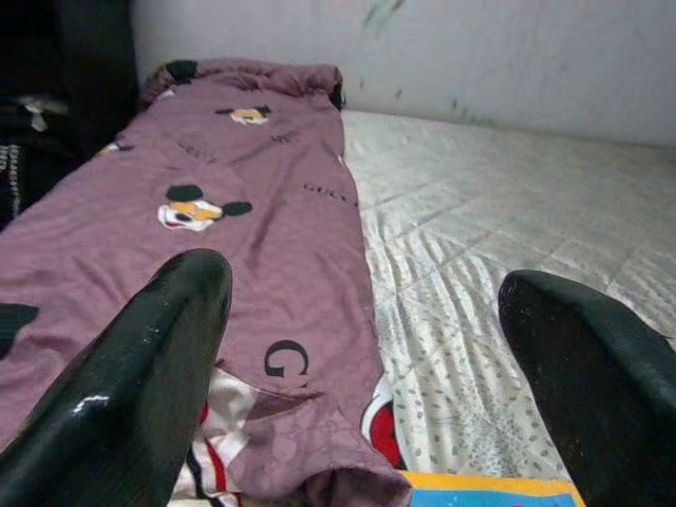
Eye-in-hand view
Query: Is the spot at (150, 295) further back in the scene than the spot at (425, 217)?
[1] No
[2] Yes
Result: 1
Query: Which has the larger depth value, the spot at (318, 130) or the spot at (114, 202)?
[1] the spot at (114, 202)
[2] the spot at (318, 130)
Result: 2
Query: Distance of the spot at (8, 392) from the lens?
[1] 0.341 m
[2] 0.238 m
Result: 1
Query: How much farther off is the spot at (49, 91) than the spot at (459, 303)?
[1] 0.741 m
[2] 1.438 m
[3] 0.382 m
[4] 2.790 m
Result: 3
